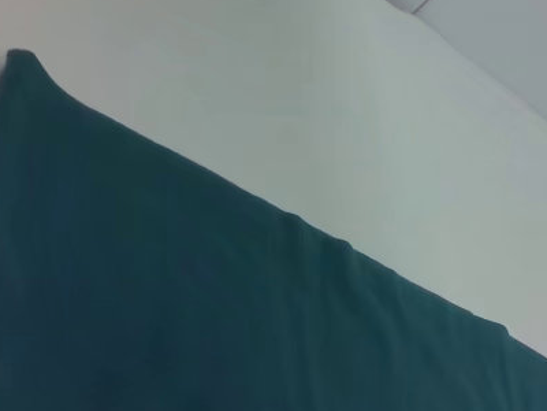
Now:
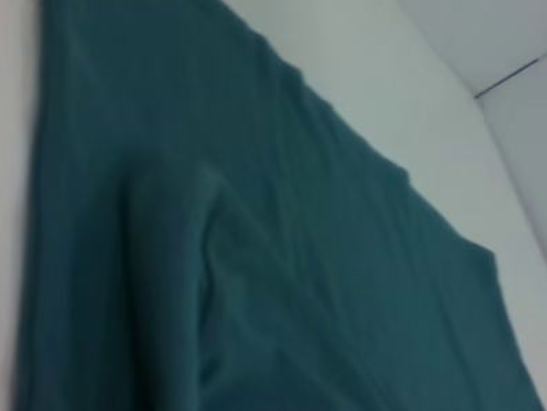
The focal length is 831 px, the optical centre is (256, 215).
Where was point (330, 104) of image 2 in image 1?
[392, 270]
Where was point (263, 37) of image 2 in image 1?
[296, 215]
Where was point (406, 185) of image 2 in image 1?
[505, 342]
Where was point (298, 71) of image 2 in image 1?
[345, 242]
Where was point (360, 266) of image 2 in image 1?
out of view
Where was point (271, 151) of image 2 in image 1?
[298, 376]
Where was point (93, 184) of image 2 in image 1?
out of view
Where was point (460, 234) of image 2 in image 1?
out of view
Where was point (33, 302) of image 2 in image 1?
out of view
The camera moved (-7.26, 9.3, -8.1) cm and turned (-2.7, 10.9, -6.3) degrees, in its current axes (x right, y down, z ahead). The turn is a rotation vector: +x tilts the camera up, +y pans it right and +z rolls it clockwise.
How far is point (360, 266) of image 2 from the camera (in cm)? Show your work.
Match in image 1: out of view, so can't triangulate
Depth ≈ 50.7 cm
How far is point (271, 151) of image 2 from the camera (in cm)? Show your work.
Match in image 1: (298, 376)
Lens distortion: small
Corrected for the turn = (298, 376) rotated by (2.7, -10.9, 6.3) degrees = (124, 332)
Parallax in y = 332 - 151 = 181 px
Pixels from centre = 332 - 215 = 117 px
Depth = (focal length × move down - pixels from centre × move ahead) / parallax = (831 × 9.3 - 117 × (-8.1)) / 181 = (7728.3 - (-947.7)) / 181 = 8676 / 181 = 47.9 cm
